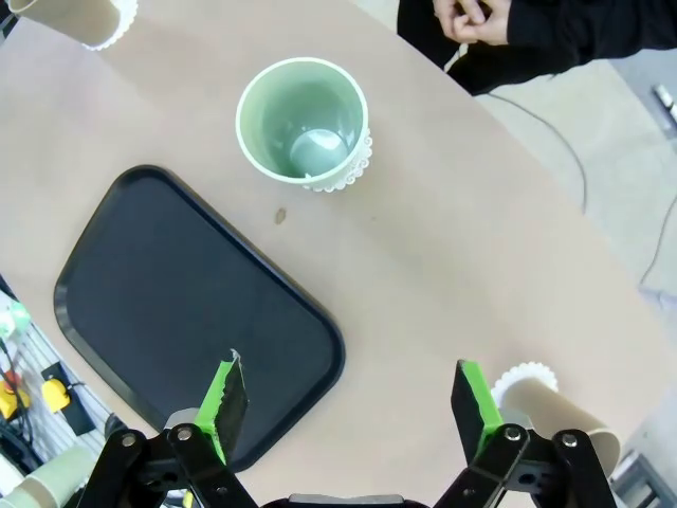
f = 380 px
What's the depth to point (504,342)?
A) 41.0 cm B) 11.2 cm C) 78.3 cm D) 21.5 cm
A) 41.0 cm

I'm checking: point (369,357) further than 80 cm from the camera?
A) No B) Yes
A) No

What is the true 3D distance from point (460,305) to point (76,361)?
A) 33.8 cm B) 50.0 cm
B) 50.0 cm

Can you estimate how far point (369,357) is from point (61,411)?
A) 63.1 cm B) 109.8 cm
A) 63.1 cm

Is point (76,361) nearer to the point the photo was taken from than point (61,411)?
A) No B) Yes
B) Yes

How far back from the lens is point (523,406)?
A) 61.7 cm B) 101.5 cm C) 37.6 cm
C) 37.6 cm

How far off is point (214,437) from whoever took this picture?
A) 17.1 cm B) 10.1 cm
B) 10.1 cm

